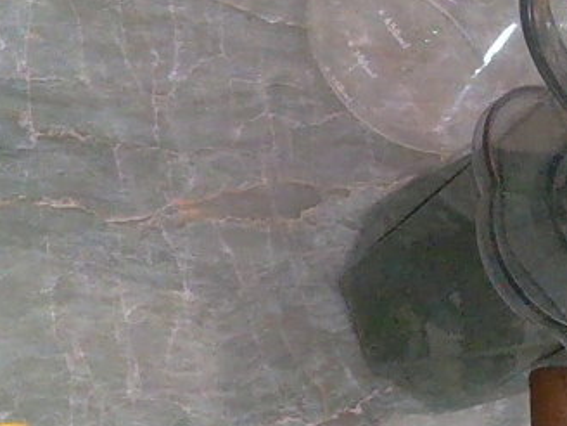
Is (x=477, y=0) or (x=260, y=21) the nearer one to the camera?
(x=260, y=21)

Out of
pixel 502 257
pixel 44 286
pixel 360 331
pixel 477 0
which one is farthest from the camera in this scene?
pixel 477 0

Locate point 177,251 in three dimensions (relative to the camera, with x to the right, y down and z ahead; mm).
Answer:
(-38, 14, 251)

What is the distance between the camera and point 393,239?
0.921ft

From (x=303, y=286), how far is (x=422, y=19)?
0.156m

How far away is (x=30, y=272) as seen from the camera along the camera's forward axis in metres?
0.232

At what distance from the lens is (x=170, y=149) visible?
0.865ft

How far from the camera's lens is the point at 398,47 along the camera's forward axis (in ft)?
1.054

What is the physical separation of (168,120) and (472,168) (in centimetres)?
12.6

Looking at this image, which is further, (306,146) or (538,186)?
(306,146)

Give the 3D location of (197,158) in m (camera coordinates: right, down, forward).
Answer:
(-0.032, -0.021, 0.266)

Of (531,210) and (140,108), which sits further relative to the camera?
(140,108)

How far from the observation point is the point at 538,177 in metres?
0.187

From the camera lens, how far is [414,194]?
11.60 inches

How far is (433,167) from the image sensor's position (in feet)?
0.993

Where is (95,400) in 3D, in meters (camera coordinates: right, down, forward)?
(-0.059, 0.060, 0.225)

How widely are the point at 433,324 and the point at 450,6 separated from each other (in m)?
0.170

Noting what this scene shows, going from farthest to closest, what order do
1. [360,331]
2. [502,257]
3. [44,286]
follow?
[360,331] → [44,286] → [502,257]

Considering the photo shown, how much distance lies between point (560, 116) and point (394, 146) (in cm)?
10.9

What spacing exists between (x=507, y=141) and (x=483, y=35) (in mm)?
176

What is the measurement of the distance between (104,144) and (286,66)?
86mm

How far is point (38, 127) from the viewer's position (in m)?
0.250

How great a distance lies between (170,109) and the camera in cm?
26.9
